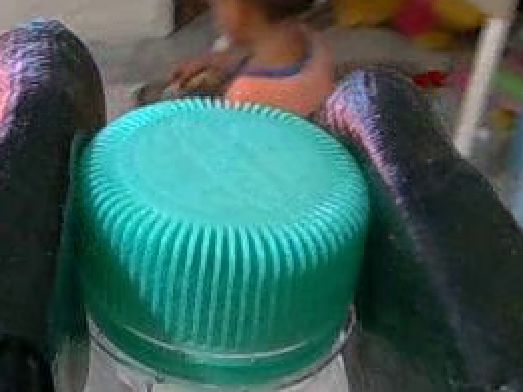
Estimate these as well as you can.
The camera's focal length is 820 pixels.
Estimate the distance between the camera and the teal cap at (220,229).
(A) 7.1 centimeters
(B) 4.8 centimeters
(A)

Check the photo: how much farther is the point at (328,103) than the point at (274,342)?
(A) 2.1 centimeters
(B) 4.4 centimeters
(A)

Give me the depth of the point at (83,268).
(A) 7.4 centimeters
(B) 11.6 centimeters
(A)

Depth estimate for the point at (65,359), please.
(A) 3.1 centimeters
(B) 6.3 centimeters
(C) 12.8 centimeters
(B)

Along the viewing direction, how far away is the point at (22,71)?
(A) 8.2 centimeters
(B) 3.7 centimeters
(A)

